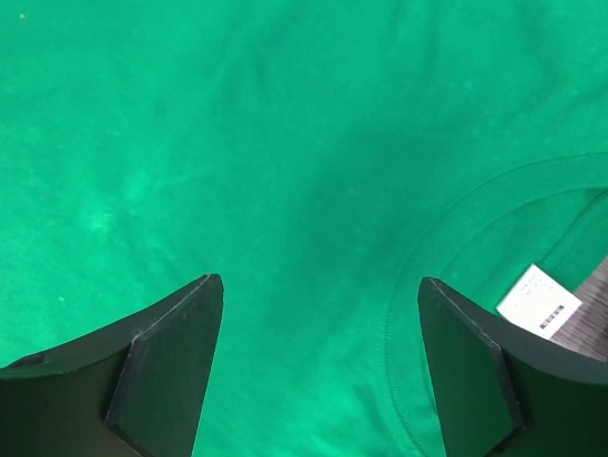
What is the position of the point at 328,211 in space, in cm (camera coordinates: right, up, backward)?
(1.3, 0.9, -23.3)

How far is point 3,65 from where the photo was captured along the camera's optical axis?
247mm

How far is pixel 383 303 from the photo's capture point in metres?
0.233

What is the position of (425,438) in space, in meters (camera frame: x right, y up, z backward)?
(0.067, -0.115, -0.232)

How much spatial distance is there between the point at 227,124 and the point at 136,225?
0.243 feet

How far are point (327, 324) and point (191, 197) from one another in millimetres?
101

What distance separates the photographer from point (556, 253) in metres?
0.219

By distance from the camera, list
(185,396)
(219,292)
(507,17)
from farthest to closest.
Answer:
(507,17) > (219,292) > (185,396)

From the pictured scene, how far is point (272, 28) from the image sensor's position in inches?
9.09

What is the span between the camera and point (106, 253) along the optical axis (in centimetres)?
24.6

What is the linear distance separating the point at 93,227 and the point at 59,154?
0.143 ft

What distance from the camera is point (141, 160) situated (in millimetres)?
242

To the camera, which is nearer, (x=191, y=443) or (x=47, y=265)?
(x=191, y=443)

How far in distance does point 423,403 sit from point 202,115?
196 millimetres

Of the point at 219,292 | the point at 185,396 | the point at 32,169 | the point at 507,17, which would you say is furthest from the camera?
the point at 32,169

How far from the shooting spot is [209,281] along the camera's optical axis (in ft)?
0.454

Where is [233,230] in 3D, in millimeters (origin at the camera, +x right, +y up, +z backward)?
(-38, -1, -239)

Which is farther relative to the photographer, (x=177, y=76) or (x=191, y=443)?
(x=177, y=76)

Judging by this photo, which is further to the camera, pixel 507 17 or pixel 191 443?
pixel 507 17

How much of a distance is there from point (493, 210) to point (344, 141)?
0.283 ft

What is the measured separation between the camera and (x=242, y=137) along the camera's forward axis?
0.236 m

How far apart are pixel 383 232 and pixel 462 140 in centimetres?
6.3

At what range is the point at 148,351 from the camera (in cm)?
9.1
